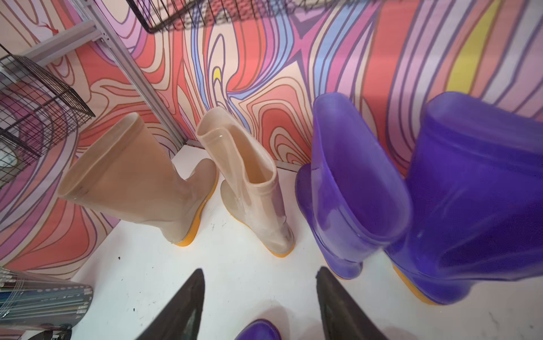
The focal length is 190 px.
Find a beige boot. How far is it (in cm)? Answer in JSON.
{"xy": [123, 180], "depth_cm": 30.4}
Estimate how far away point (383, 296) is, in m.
0.318
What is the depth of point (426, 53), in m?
0.262
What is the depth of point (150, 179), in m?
0.350
